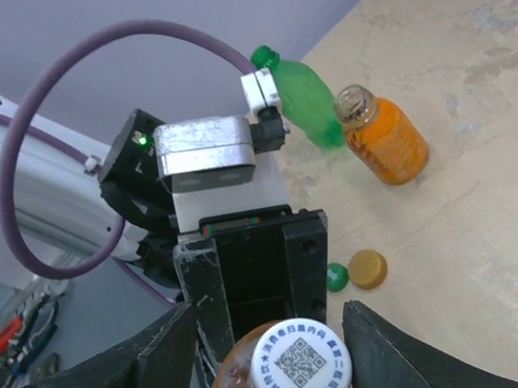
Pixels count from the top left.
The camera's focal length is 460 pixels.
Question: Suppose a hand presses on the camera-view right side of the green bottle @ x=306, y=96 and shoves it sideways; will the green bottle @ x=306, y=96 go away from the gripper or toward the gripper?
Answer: Toward the gripper

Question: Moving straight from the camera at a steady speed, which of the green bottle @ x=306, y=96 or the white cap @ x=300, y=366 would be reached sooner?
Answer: The white cap

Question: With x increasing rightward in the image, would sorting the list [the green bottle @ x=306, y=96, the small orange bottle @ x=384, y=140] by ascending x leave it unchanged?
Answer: Yes

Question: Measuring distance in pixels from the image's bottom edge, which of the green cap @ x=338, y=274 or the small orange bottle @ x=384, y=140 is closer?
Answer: The green cap

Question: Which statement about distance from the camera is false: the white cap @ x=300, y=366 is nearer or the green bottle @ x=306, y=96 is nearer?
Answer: The green bottle is nearer

